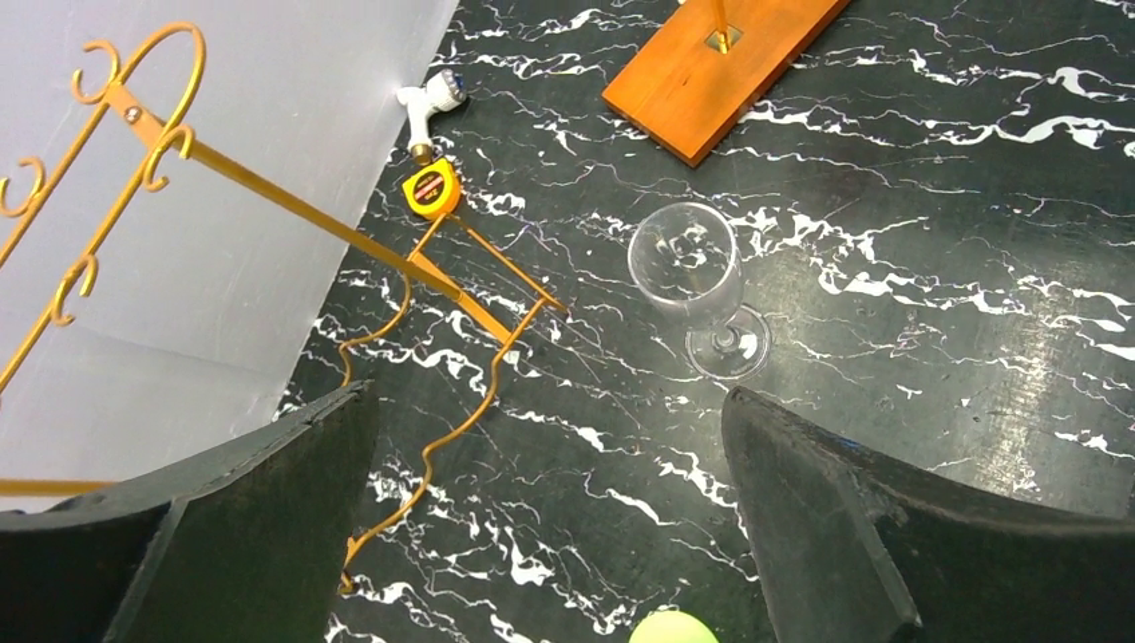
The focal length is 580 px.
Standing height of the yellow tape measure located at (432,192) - 2 cm
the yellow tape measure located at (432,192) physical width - 6 cm
